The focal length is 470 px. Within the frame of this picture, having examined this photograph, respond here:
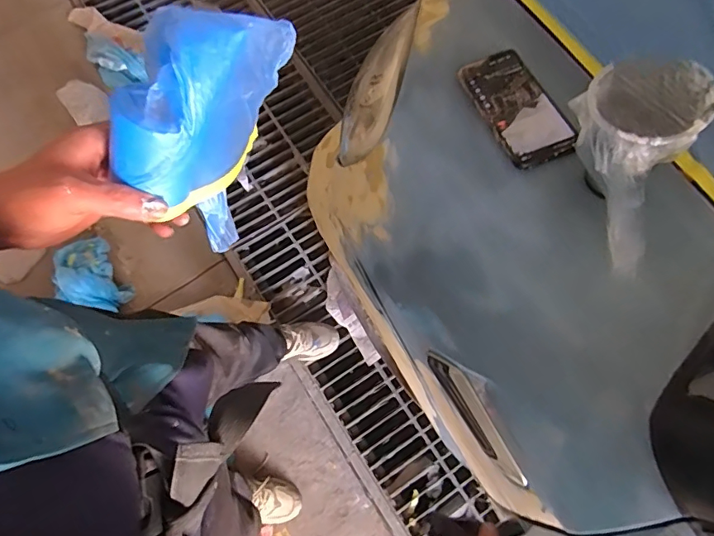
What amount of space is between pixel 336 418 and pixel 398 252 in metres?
0.861

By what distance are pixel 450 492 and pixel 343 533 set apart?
302mm

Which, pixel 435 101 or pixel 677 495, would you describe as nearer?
pixel 677 495

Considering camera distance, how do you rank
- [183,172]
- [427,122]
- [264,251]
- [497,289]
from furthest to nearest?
[264,251]
[427,122]
[497,289]
[183,172]

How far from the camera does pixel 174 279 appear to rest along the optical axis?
1483 mm

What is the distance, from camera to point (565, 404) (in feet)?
1.515

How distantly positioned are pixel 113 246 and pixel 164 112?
4.245ft

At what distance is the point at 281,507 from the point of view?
1.228 meters

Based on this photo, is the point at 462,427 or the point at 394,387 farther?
the point at 394,387

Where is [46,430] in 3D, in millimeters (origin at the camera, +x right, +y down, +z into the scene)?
(-143, 75, 218)

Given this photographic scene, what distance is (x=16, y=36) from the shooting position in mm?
1713

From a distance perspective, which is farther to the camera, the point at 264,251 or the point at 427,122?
the point at 264,251

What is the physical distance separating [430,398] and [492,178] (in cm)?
40.6

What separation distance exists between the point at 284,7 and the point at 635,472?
187.3 cm

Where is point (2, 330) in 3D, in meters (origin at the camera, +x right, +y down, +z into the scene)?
(-0.170, 0.030, 0.227)

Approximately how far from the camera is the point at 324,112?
1.617m

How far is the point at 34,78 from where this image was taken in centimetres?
167.8

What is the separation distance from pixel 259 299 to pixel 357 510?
64.8 cm

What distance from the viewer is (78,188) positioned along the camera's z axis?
349mm

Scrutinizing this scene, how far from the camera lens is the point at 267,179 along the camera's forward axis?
1557 mm

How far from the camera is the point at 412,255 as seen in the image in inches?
22.31

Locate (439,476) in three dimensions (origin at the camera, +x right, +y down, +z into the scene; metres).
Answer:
(0.219, 0.553, 1.262)

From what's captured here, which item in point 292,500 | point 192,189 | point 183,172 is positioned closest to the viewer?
point 183,172
